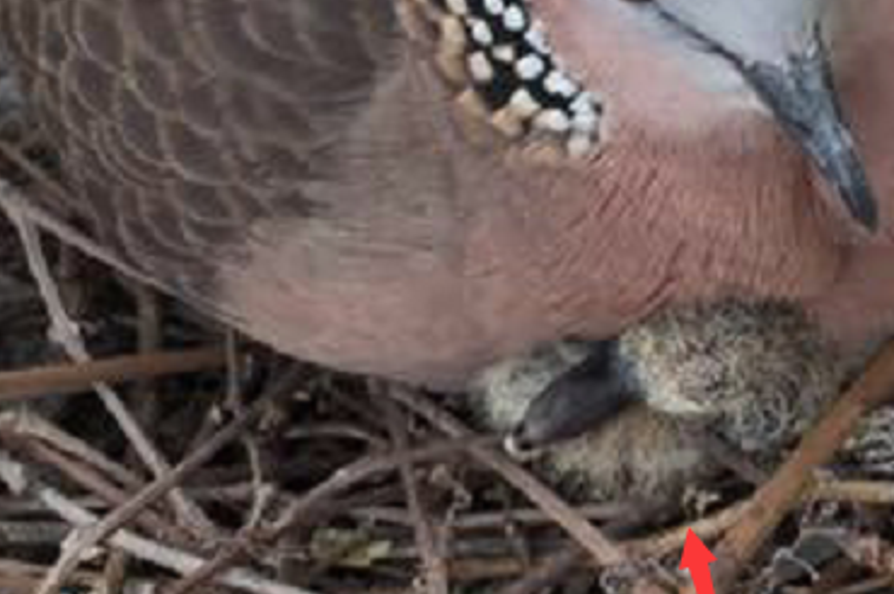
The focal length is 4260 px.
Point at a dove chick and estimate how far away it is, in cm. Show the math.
Location: (665, 394)
Edge pixels: (486, 423), (839, 365)
Apparent span = √((839 - 486)² + (423 - 365)²) = 358 px
Physical span ≈ 4.8 cm
Depth = focal length · physical span / apparent span = 4260 · 4.8 / 358 = 57.1 cm
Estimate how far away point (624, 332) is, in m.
0.568
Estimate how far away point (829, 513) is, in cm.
57.4
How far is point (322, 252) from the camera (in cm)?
56.1
